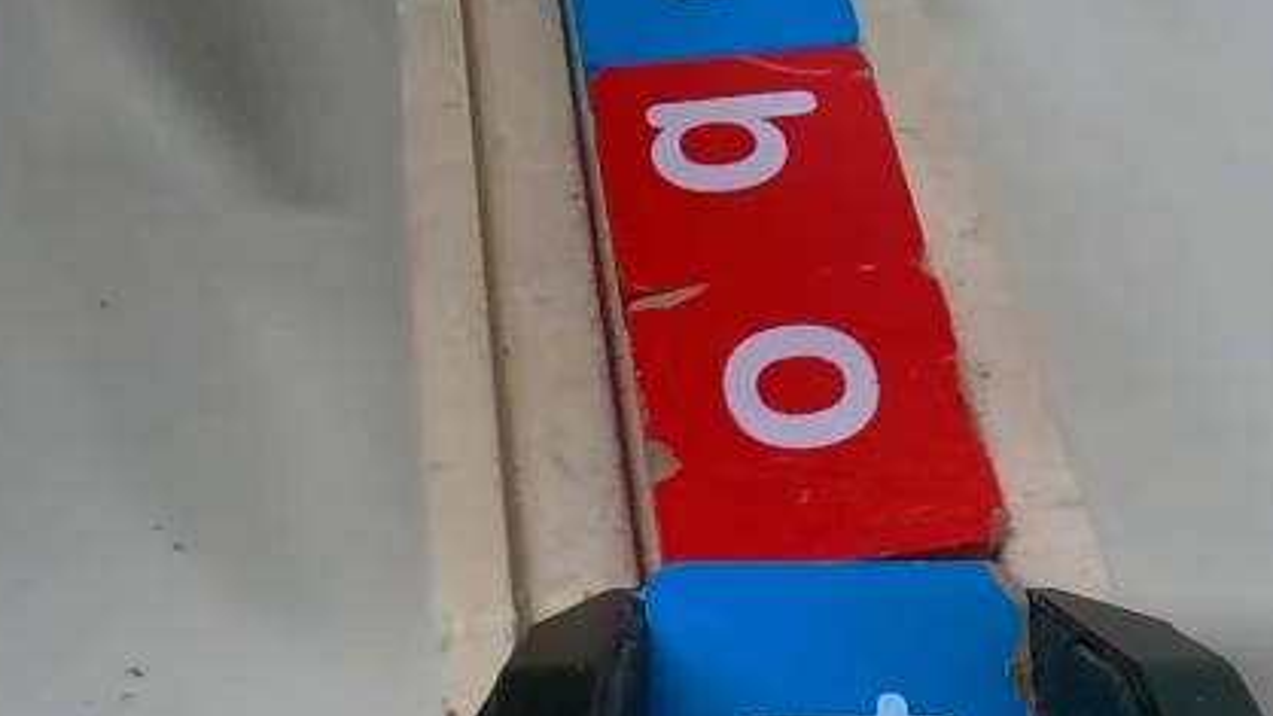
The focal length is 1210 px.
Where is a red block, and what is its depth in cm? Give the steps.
Location: (811, 431)
Edges: (645, 423), (967, 409)
Size in pixels = √((967 − 645)² + (423 − 409)²) = 322 px
Actual size ≈ 2.7 cm
Depth = focal length × actual size ÷ size in pixels = 1210 × 2.7 ÷ 322 = 10.1 cm
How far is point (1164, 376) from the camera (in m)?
0.12
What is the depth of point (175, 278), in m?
0.12
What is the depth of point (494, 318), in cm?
11.3
